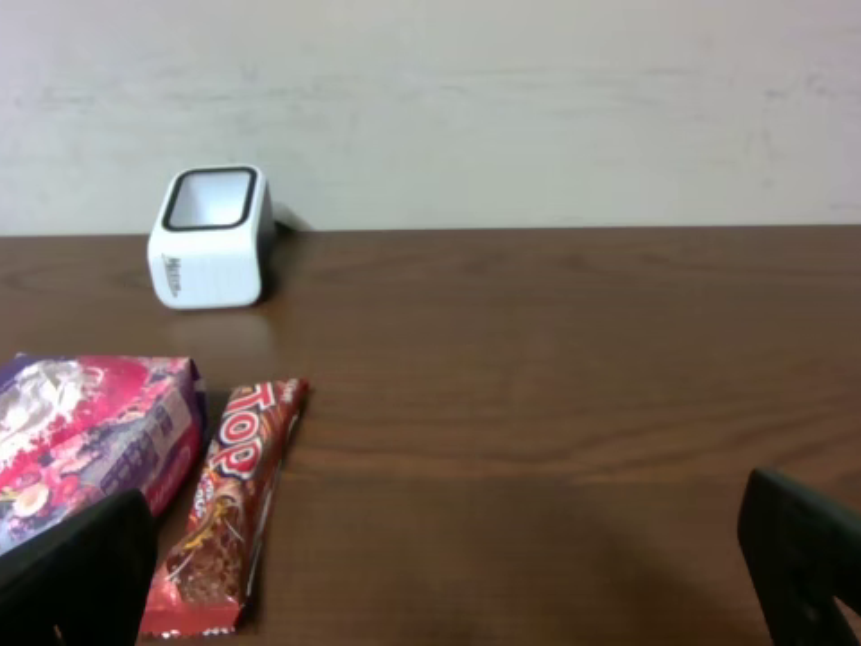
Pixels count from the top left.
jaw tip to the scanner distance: 412 millimetres.
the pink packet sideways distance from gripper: Left 180 millimetres.
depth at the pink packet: 255 millimetres.
